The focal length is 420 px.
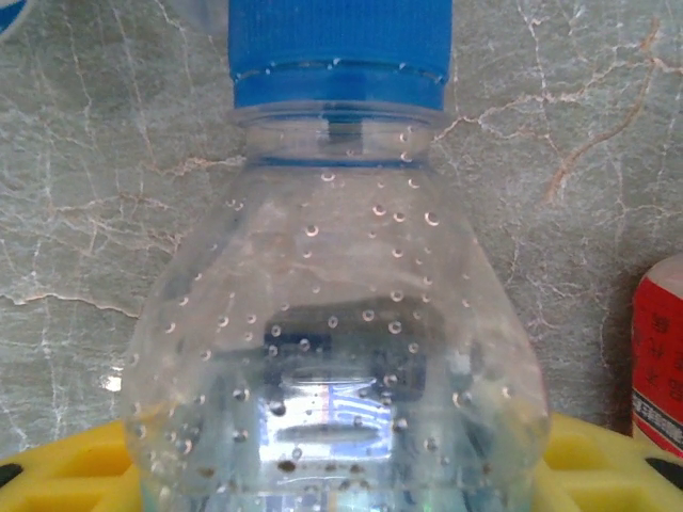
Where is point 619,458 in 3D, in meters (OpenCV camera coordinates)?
(0.042, 0.030, 0.062)

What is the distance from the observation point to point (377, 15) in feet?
0.22

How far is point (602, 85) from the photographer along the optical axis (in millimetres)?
95

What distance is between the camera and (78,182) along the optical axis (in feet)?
0.30

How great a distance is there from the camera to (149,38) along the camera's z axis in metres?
0.09

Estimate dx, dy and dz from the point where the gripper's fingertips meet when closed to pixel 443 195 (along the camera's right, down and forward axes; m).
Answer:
(0.023, -0.049, 0.003)

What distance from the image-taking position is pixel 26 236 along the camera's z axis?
92mm

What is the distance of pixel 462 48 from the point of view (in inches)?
3.59

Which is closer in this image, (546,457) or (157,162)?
(546,457)

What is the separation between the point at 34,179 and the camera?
9.0cm

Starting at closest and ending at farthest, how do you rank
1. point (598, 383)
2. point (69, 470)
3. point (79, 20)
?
1. point (69, 470)
2. point (79, 20)
3. point (598, 383)

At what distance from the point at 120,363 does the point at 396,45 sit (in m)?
0.09

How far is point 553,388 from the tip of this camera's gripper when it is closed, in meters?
0.06

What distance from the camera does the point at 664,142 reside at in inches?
3.90

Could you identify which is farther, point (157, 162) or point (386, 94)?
point (157, 162)

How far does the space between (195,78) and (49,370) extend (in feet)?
0.25

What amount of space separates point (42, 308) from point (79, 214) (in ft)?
0.08

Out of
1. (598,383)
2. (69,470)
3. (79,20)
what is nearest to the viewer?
(69,470)

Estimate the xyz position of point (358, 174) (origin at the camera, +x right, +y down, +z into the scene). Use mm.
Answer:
(4, -15, 76)

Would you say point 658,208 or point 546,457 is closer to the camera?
point 546,457

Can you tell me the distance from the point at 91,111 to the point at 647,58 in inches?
4.87

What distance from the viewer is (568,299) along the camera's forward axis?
105 millimetres

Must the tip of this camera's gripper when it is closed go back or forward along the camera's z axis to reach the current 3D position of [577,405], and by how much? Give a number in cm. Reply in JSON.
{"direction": "forward", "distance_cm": 1.8}

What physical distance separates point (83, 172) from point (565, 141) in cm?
10.9

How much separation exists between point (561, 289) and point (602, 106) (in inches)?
1.74

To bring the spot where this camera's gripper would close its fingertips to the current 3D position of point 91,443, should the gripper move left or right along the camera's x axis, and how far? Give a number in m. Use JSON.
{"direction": "left", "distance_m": 0.042}

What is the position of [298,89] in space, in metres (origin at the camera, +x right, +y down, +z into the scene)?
(-0.006, -0.028, 0.069)
